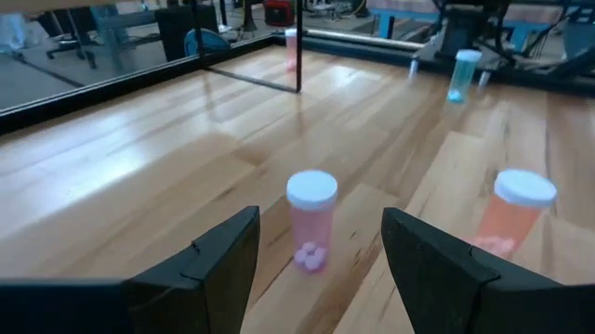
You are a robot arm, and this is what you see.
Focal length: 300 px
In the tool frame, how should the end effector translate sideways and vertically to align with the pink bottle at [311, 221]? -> left by 0.4 centimeters / down by 2.3 centimeters
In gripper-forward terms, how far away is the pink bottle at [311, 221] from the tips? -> approximately 4.1 centimeters
